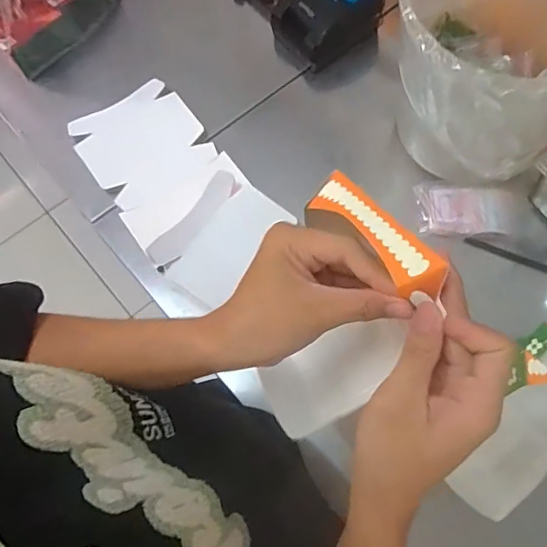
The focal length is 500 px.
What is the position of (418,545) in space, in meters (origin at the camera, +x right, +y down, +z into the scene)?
(0.350, 0.655, 1.141)

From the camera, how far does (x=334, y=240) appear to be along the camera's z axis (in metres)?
0.309

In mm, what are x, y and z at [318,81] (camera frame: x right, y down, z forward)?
(84, -341, 885)

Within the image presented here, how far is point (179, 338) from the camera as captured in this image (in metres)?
0.349

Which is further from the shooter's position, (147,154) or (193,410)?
(147,154)

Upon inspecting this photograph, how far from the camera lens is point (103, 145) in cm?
80.7

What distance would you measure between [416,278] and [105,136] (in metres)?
0.658

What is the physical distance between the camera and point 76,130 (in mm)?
812

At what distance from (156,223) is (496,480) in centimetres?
55.2

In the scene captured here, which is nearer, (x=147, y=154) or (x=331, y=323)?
(x=331, y=323)

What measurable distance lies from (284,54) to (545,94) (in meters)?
0.508

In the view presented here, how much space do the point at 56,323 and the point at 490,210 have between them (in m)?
0.573

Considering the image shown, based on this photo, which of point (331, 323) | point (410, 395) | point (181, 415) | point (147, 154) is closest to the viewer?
point (410, 395)

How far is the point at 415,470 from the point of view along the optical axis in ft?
0.908

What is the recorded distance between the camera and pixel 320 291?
0.311 meters

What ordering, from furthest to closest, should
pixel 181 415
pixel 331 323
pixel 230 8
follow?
pixel 230 8
pixel 181 415
pixel 331 323

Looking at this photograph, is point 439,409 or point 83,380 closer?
point 439,409

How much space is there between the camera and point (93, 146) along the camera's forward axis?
0.806 metres

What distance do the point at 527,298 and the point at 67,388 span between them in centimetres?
74.1

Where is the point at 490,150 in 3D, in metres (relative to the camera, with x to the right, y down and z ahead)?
(0.280, -0.158, 0.611)

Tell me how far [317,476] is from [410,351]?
0.359 meters

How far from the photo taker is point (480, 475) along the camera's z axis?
1.846ft

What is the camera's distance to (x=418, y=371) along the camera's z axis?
0.896 feet
